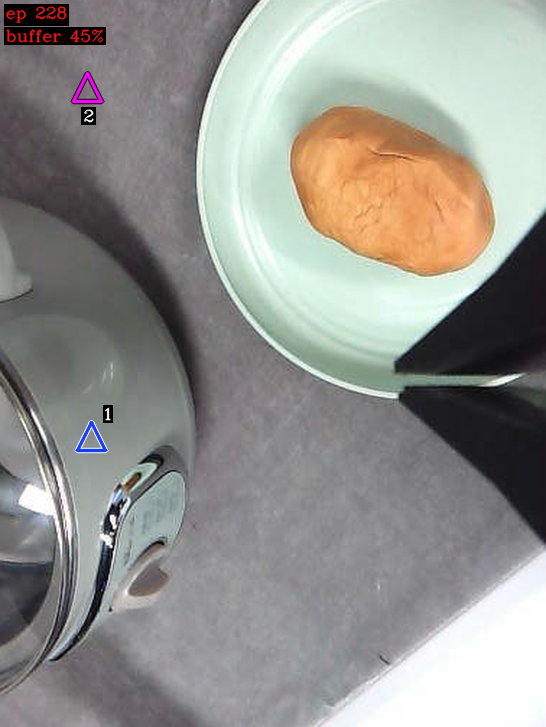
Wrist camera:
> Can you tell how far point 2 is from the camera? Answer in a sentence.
It's about 351 millimetres away.
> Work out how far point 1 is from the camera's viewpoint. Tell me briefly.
275 millimetres, roughly.
